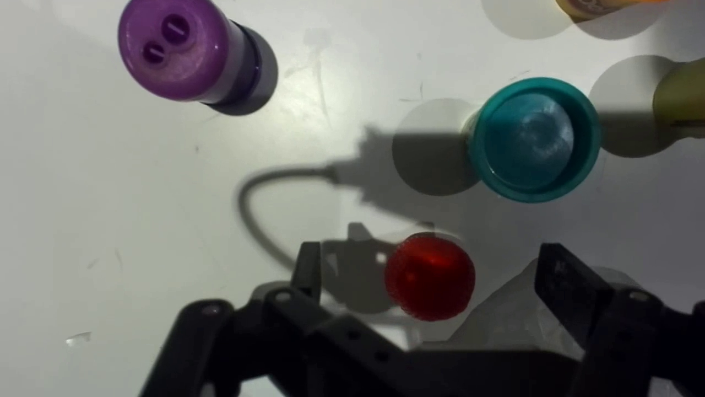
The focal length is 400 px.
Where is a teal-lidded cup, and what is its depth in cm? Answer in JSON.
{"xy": [535, 135], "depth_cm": 16.9}
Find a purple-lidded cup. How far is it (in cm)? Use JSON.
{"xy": [189, 55], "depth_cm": 16.0}
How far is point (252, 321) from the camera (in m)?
0.11
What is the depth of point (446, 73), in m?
0.21
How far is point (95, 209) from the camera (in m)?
0.23
